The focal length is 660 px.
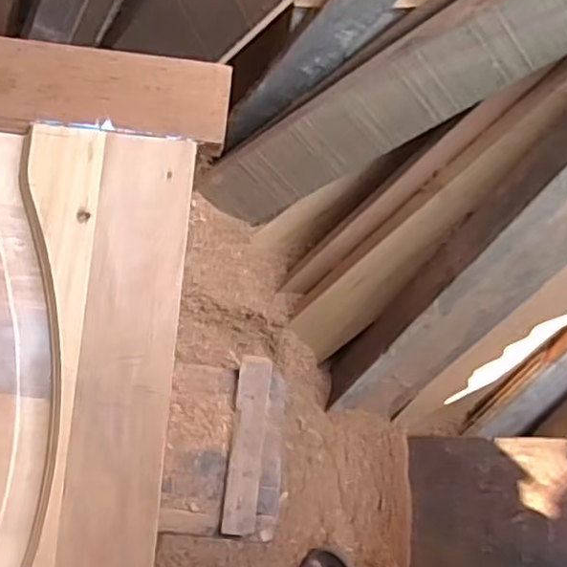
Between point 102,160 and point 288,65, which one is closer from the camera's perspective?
point 102,160

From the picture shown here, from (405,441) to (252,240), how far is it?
1.526 ft

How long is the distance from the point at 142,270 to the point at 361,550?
2.454 ft

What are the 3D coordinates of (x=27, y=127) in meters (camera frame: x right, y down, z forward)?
(-0.285, -0.169, 0.732)

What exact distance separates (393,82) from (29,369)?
0.56 m

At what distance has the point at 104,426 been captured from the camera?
658 mm

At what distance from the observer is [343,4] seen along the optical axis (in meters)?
0.83

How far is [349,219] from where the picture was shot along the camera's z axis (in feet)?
3.50

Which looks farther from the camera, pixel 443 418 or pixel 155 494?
pixel 443 418

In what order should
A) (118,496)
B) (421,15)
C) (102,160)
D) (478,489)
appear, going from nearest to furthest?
(118,496) < (102,160) < (421,15) < (478,489)

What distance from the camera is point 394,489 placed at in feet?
3.97

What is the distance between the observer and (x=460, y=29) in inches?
31.78

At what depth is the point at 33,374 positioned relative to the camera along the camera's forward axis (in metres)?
0.68

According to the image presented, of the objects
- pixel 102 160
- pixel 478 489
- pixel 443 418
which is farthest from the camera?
pixel 443 418

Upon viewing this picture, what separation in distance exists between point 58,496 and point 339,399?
25.08 inches

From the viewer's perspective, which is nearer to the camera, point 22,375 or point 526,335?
point 22,375

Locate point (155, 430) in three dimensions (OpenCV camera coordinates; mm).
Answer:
(-137, 157, 676)

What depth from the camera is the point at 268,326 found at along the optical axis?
116.6cm

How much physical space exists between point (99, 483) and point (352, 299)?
0.58 meters

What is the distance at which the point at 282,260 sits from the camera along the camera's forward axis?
114.4cm

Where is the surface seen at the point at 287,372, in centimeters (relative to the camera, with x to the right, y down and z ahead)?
(0.3, 16.4, 119.1)

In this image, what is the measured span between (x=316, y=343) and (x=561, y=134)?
0.50 meters

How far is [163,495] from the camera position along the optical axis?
68.7 centimetres
